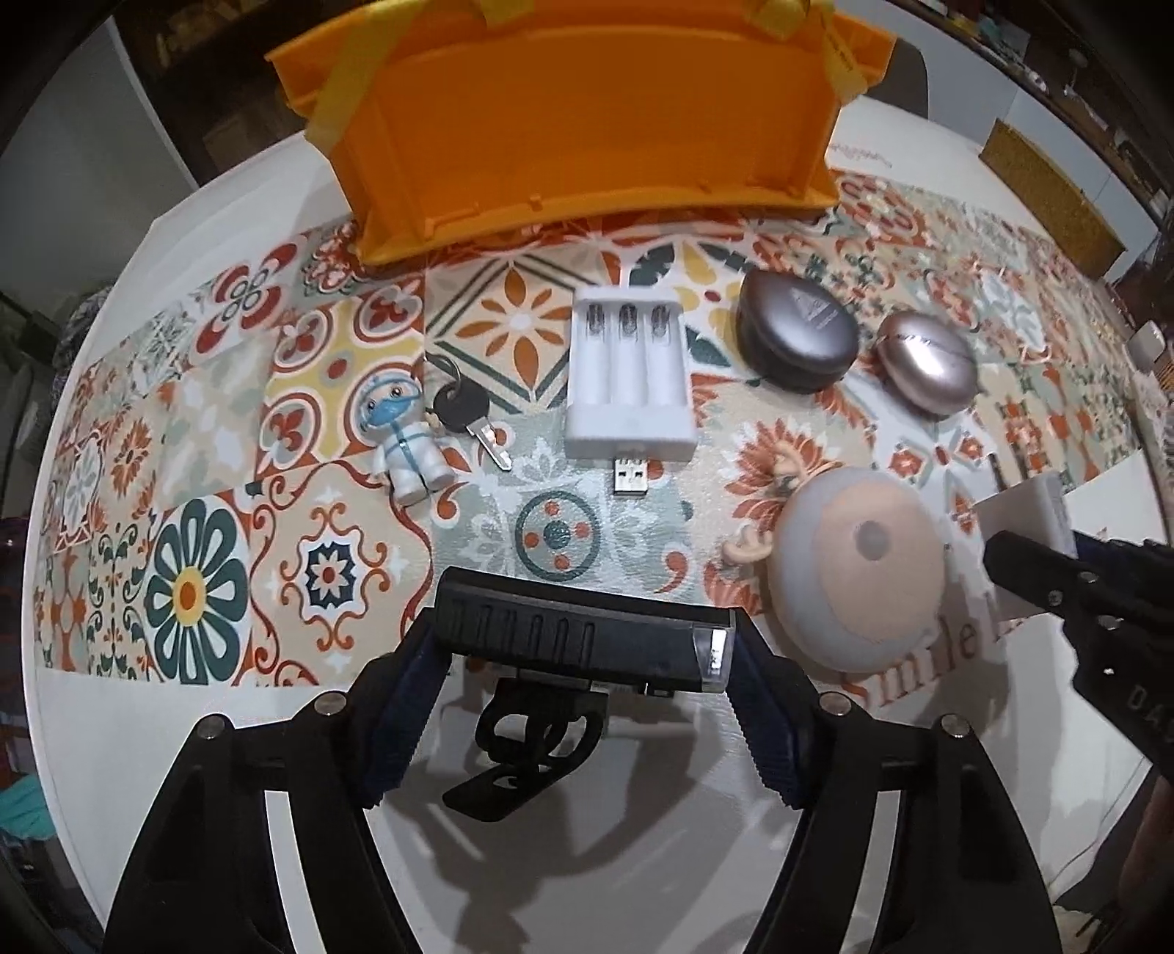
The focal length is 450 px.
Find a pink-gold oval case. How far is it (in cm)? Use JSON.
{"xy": [929, 364], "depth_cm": 15.2}
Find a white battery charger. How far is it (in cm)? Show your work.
Pixel: (629, 382)
Endpoints: (568, 372), (689, 375)
Apparent span = √((689 − 568)² + (375 − 372)²) = 121 px
True span ≈ 4.7 cm
Depth = focal length × true span ÷ apparent span = 450 × 4.7 ÷ 121 = 17.5 cm
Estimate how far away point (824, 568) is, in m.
0.12
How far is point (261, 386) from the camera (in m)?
0.19
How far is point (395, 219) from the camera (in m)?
0.18
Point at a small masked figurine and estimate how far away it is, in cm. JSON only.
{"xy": [400, 434], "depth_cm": 15.3}
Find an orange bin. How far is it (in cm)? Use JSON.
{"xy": [588, 118], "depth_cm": 15.3}
